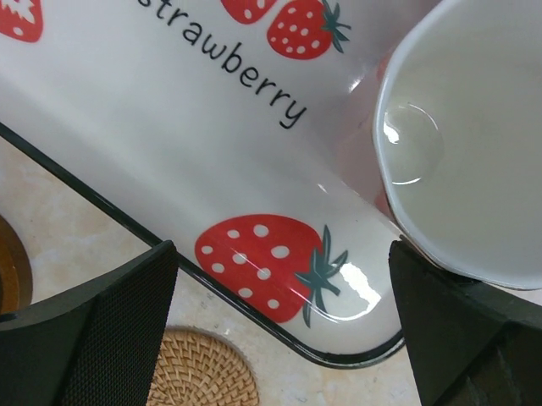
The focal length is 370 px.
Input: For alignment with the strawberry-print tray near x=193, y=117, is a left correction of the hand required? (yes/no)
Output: Yes.
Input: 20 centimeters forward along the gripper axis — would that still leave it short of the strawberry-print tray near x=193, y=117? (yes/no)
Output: No.
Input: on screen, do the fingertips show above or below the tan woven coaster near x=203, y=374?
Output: In the frame, the fingertips are above the tan woven coaster near x=203, y=374.
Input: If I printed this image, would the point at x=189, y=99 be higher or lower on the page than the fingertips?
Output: The point at x=189, y=99 is higher in the image.
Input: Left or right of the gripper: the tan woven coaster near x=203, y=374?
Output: My answer: left.
